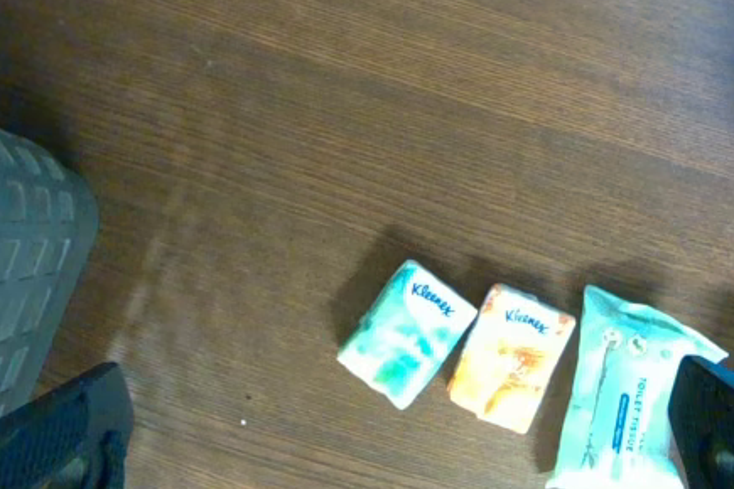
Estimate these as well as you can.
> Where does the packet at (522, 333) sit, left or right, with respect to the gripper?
right
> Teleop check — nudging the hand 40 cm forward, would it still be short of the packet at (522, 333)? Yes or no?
no
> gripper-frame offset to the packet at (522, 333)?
right: 7.0 cm, down: 14.5 cm and forward: 18.8 cm
